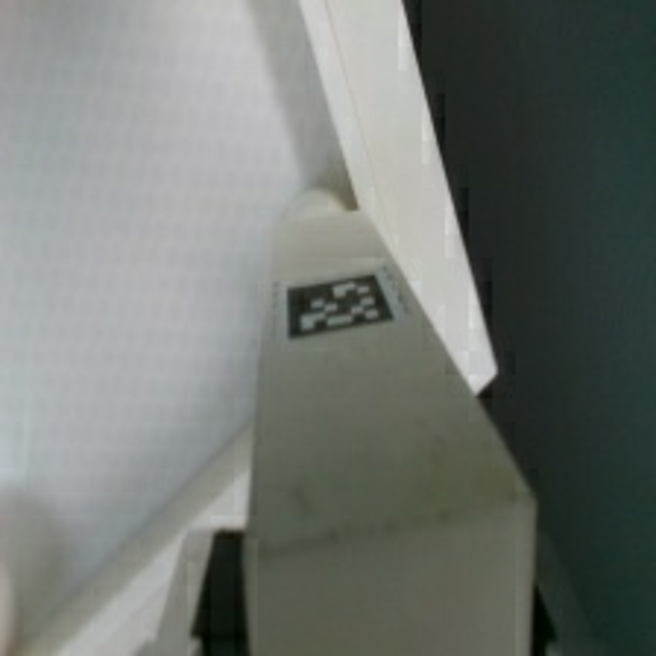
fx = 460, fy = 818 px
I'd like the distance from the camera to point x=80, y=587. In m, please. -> About 0.194 m
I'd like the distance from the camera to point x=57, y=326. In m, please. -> About 0.177 m
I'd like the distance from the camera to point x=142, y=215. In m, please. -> About 0.172 m
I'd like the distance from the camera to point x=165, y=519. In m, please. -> About 0.182 m
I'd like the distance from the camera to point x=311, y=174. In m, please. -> About 0.174 m
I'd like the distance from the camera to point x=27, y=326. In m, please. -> About 0.176 m
